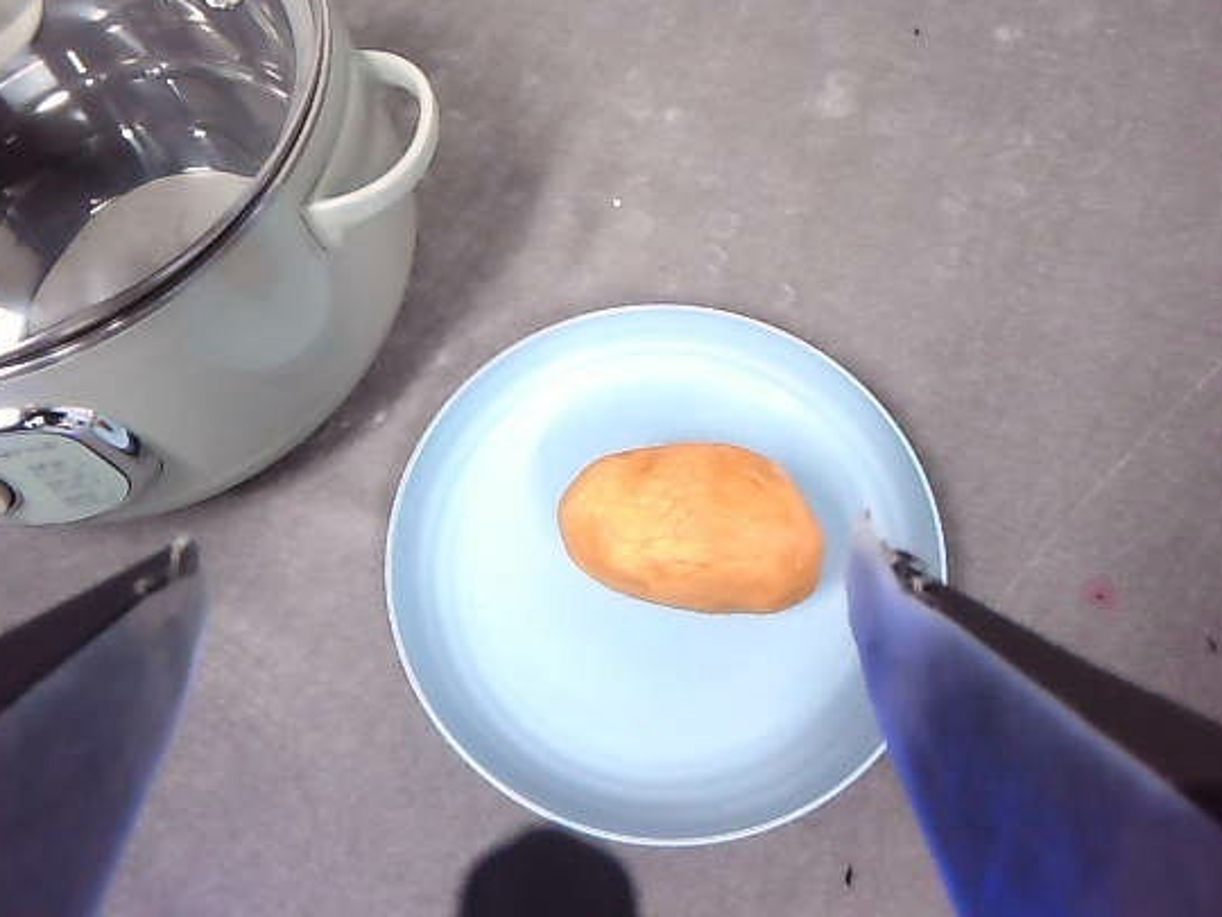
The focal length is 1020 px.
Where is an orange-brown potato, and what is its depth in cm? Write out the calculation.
Location: (698, 526)
Opposite edges: (562, 528), (820, 528)
Apparent span = 820 - 562 = 258 px
True span ≈ 8.7 cm
Depth = focal length * true span / apparent span = 1020 * 8.7 / 258 = 34.4 cm
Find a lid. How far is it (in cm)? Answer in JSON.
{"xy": [102, 146], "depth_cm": 47.1}
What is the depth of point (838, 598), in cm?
36.3
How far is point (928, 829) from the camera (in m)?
0.083
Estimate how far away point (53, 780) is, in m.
0.067
